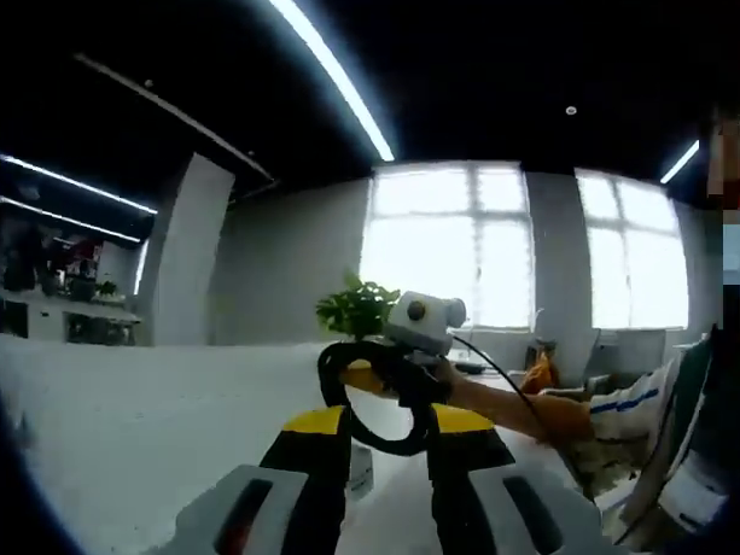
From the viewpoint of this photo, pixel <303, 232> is two hundred eighty-four centimetres away.
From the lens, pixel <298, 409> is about forty-three centimetres away.
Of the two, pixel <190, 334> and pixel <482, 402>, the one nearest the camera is pixel <482, 402>.
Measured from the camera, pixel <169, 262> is one hundred ninety-two centimetres away.
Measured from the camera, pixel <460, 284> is two hundred thirty-four centimetres away.
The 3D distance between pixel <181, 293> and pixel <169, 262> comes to thirty-four centimetres.
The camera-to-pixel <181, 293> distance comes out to two hundred five centimetres.
